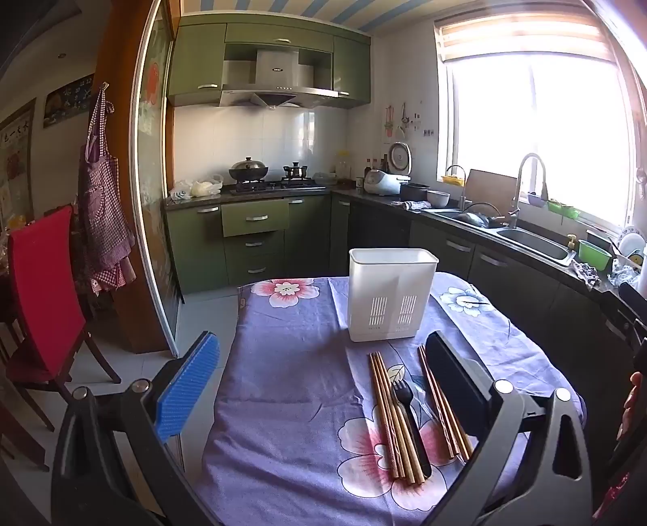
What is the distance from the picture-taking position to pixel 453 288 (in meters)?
0.62

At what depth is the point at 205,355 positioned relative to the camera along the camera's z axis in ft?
0.31

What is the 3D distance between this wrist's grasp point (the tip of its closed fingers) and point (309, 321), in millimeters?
373

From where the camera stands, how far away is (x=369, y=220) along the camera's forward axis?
155.5 centimetres

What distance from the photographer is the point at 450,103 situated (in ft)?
4.61

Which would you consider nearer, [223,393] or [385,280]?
[223,393]

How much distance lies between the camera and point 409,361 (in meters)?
0.38

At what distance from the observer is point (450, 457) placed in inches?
8.23

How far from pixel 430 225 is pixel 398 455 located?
1.06m

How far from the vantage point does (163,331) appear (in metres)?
1.16

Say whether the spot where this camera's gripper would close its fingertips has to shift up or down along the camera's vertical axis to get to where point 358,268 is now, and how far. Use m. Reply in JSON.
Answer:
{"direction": "up", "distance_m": 0.030}

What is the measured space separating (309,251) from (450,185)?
1229 mm

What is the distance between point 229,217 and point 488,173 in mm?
1721

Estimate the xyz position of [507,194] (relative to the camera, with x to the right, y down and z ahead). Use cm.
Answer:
(108.1, -40.9, 111.0)

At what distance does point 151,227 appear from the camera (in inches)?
45.49

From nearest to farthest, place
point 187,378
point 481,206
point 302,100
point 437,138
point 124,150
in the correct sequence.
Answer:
point 187,378, point 124,150, point 481,206, point 437,138, point 302,100

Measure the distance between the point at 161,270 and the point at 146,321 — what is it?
0.34 m

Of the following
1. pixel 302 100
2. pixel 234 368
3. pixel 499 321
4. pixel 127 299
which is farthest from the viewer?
pixel 302 100

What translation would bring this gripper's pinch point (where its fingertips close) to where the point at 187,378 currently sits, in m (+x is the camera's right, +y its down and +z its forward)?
(-0.051, 0.009, -0.052)

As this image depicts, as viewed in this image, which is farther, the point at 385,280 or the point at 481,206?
the point at 481,206

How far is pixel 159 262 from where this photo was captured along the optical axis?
1296 millimetres

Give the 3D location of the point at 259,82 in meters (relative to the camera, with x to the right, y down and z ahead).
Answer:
(-0.502, -1.466, 1.564)

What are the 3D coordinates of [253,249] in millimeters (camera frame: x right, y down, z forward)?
(-518, -117, 1850)

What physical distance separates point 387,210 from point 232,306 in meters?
1.31

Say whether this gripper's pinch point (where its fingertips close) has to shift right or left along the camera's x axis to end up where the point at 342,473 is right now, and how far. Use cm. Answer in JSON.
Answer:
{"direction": "right", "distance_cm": 2.4}

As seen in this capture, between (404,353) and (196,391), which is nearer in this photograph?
(196,391)

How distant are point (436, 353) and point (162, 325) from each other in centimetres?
141.6
